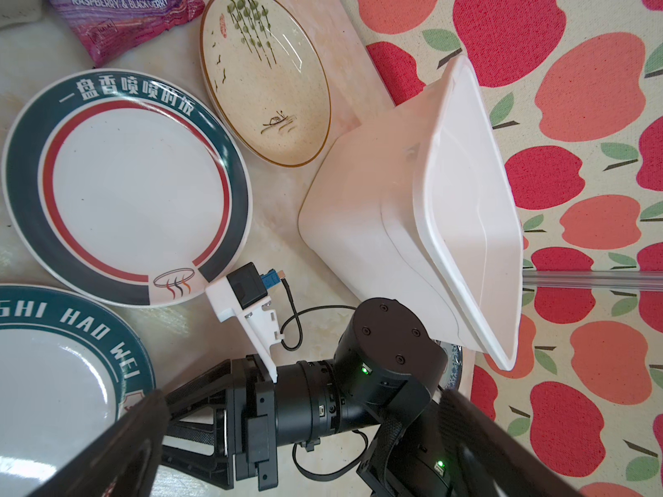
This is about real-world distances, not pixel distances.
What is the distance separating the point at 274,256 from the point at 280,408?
0.171m

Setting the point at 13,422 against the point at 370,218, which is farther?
the point at 370,218

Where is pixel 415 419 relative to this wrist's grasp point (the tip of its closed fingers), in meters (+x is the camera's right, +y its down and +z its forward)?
(0.064, 0.057, 0.097)

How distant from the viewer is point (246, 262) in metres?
0.296

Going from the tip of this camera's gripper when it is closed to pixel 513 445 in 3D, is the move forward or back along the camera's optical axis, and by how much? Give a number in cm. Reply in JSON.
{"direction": "back", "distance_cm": 2.1}

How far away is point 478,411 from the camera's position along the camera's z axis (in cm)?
8.6

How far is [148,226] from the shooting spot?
0.727 feet

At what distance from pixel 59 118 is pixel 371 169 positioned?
0.261m

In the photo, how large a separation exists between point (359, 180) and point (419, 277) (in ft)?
0.373

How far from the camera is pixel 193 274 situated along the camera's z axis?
0.242 metres

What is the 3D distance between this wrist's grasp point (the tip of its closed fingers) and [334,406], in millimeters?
119

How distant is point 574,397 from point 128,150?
3.332 feet

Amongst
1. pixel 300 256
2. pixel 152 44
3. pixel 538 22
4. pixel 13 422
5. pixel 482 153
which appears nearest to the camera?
pixel 13 422

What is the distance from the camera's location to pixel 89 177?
0.192 metres

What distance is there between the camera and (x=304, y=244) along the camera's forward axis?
1.191 ft

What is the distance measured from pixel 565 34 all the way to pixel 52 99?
0.651 m

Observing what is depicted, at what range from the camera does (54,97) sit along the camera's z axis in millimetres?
169

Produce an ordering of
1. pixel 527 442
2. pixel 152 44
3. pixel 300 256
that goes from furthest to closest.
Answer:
pixel 527 442, pixel 300 256, pixel 152 44

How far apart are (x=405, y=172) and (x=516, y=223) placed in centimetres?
32.0

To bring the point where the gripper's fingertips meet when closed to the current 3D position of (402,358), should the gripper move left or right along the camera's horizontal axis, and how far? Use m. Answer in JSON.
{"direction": "right", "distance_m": 0.056}

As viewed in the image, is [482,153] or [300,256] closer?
[300,256]

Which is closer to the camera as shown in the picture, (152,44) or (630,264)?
(152,44)

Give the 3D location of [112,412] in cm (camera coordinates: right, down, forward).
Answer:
(-16.7, 11.7, 19.8)

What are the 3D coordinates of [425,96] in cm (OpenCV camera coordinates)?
(9.8, -15.1, 30.4)

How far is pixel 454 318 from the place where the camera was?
0.334 meters

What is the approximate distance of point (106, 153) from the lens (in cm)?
20.0

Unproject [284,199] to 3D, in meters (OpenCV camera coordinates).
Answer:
(-0.061, -0.058, 0.342)
